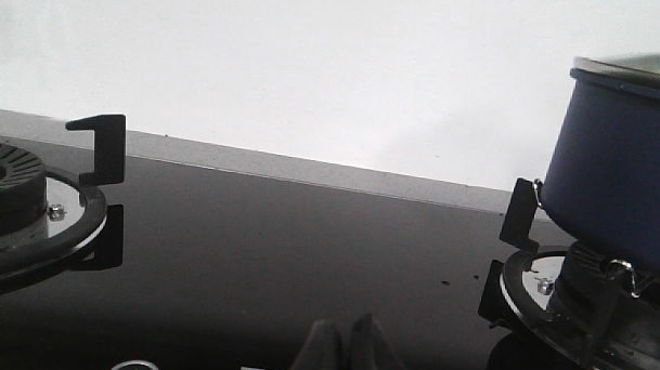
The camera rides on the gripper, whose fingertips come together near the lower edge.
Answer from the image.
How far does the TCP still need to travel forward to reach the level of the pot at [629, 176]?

about 14.5 cm

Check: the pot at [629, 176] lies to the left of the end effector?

no

